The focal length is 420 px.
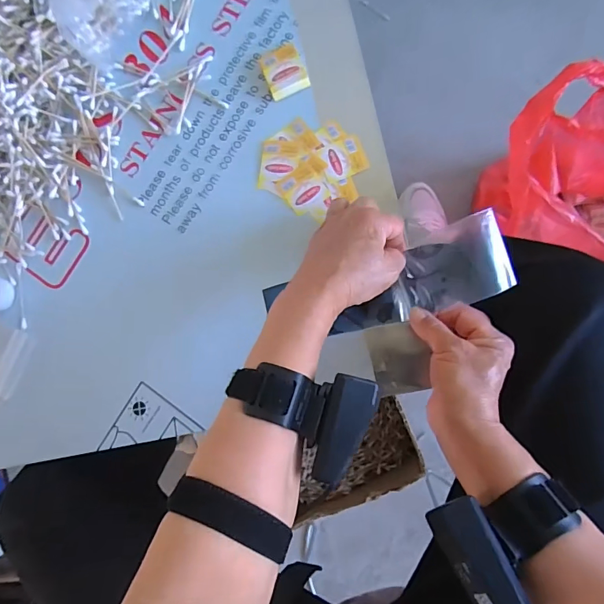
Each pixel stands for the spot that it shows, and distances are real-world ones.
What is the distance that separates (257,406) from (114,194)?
311 mm

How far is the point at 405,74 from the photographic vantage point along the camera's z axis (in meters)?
0.93

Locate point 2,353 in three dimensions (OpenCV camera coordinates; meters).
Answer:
(-0.322, 0.056, 0.454)

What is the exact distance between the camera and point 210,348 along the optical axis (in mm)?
421

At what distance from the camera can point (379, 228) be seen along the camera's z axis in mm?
333

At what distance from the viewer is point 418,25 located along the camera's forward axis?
0.96 metres

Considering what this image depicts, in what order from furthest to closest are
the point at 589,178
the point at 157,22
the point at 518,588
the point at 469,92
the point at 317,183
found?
1. the point at 469,92
2. the point at 589,178
3. the point at 157,22
4. the point at 317,183
5. the point at 518,588

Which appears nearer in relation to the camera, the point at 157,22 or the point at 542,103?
the point at 157,22

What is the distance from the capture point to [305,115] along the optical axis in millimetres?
431

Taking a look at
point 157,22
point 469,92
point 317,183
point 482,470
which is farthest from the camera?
point 469,92

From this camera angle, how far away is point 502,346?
0.34 m

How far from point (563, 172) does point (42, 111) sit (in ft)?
2.46

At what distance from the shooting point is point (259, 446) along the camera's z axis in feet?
0.86

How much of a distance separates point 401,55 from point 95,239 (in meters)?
0.80

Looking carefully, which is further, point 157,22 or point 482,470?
point 157,22

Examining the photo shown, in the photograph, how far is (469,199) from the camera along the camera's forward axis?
823 mm

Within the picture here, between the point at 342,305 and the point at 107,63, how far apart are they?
15.01 inches

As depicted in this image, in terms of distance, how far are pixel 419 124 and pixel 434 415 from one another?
769 mm

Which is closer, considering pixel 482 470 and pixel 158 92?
pixel 482 470

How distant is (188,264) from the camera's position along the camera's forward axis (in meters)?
0.43

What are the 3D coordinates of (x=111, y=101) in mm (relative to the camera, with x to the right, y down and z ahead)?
(-209, -220, 464)

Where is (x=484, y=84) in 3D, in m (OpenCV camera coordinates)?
(0.406, -0.484, 0.942)

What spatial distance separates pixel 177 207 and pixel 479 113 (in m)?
0.77
